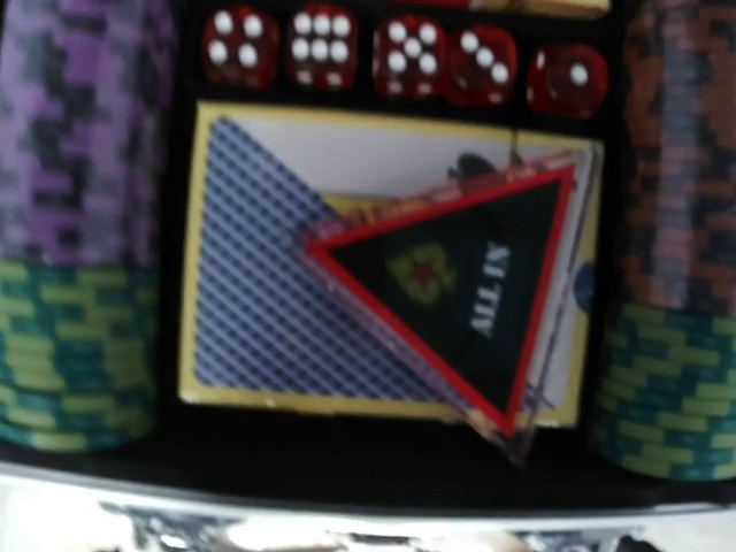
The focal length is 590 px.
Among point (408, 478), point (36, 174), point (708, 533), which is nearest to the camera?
point (36, 174)

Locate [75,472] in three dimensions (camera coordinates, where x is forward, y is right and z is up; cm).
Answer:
(11.7, -6.3, -4.3)

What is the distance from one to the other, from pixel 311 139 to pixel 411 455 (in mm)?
72

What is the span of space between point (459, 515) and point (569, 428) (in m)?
0.03

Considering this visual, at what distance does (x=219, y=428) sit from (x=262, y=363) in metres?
0.02

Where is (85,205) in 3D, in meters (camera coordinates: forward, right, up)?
(0.106, -0.053, 0.014)

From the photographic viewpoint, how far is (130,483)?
0.387ft

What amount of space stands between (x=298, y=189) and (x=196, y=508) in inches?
2.83

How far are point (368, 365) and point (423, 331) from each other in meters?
0.01

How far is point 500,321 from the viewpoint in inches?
4.80

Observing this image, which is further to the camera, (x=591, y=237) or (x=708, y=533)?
(x=708, y=533)

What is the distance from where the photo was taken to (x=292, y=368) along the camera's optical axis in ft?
0.41

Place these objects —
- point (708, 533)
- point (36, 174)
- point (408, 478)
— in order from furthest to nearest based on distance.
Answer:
point (708, 533)
point (408, 478)
point (36, 174)

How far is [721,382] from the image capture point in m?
0.11

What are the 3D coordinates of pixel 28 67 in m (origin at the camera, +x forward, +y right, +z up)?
(0.102, -0.065, 0.041)

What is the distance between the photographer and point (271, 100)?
12.5cm

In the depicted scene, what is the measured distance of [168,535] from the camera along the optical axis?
0.13 m

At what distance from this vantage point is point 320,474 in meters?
0.12

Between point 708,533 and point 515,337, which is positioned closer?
point 515,337

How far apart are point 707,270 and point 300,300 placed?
8.5 centimetres

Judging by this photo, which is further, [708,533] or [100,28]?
[708,533]

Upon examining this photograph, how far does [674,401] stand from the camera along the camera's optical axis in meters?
0.11

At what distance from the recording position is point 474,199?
12.0 cm
